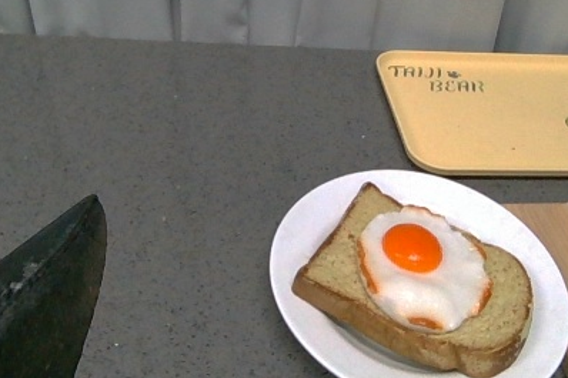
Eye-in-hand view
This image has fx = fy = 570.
> Give the horizontal offset in the image from the fingertips to the plate @ (363,364).
Right: 3.5 cm
> How far above or below the gripper's pointing line does the plate @ (363,364) sit in the in-hand camera?
Down: 23.4 cm
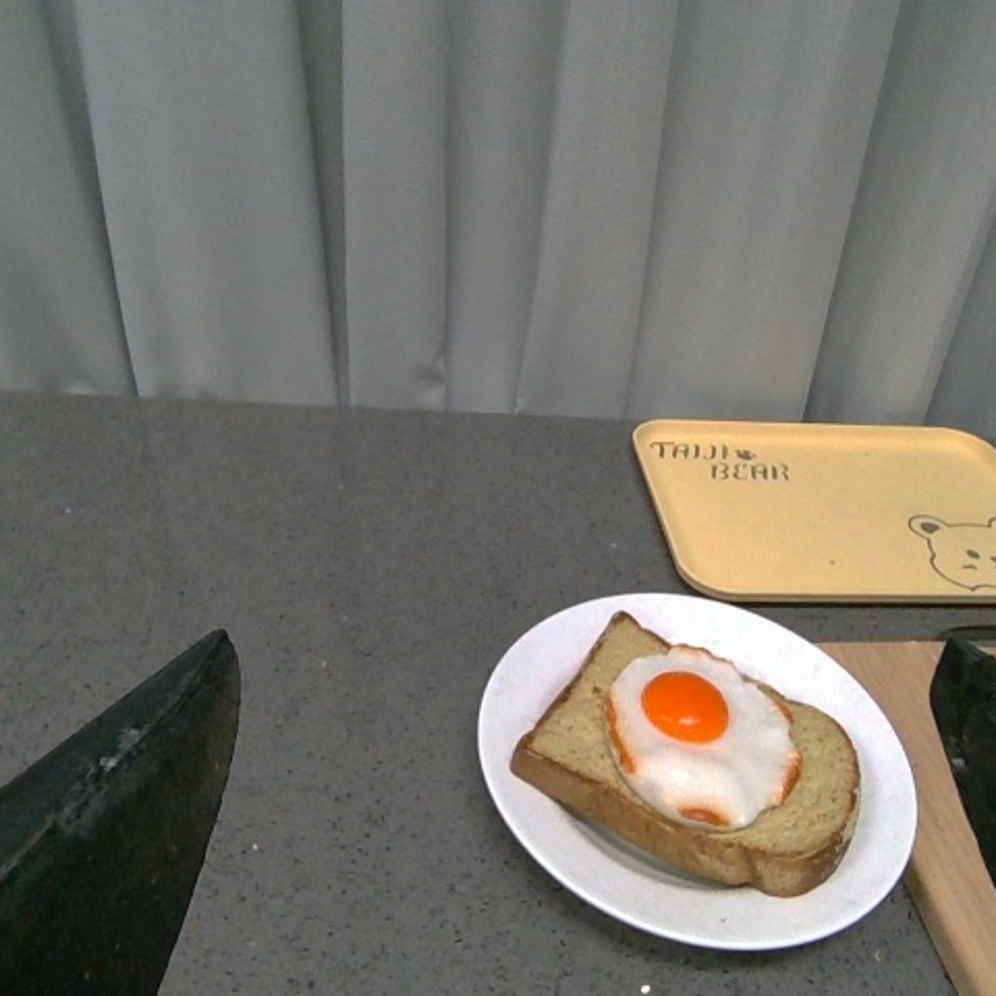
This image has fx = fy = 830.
> Give the horizontal offset in the image from the fingertips to the plate @ (621,880).
Right: 3.9 cm
> How far above or below the gripper's pointing line does the plate @ (621,880) sit in the in-hand camera?
Down: 23.4 cm
